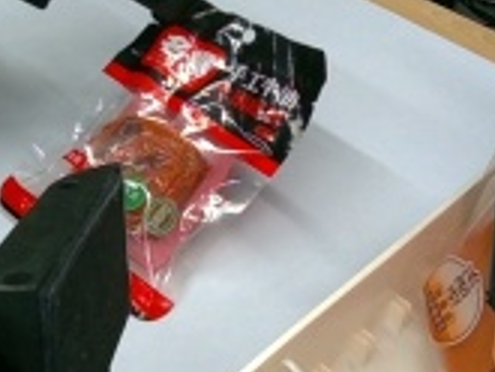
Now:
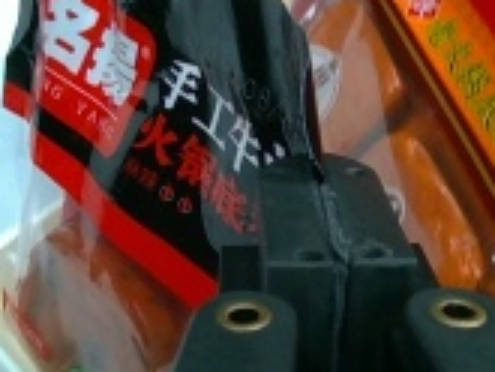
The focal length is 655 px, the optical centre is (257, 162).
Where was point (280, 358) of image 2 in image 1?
on the gripper
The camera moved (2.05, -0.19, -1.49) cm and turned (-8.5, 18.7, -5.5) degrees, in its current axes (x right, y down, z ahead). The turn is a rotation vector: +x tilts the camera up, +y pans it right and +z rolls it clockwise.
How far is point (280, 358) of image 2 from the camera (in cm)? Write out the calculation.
Match in image 1: it moves with the camera, so can't triangulate
Depth ~ 6.2 cm
